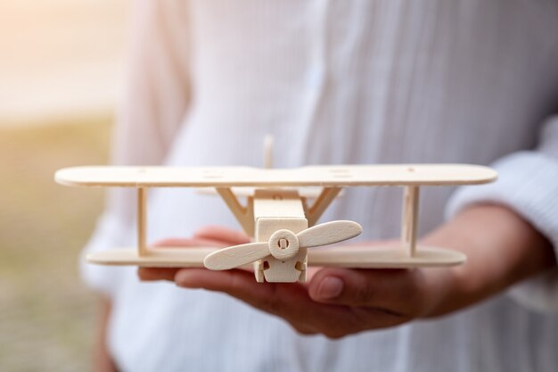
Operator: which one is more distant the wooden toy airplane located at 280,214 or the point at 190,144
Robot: point at 190,144
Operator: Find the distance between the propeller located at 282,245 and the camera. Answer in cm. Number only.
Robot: 48.7
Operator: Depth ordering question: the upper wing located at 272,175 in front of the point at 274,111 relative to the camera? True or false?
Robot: true
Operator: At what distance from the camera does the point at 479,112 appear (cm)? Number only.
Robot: 67.7
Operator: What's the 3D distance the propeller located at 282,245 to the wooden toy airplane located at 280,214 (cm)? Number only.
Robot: 2.0
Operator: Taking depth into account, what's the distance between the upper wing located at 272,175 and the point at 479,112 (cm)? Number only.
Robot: 21.0
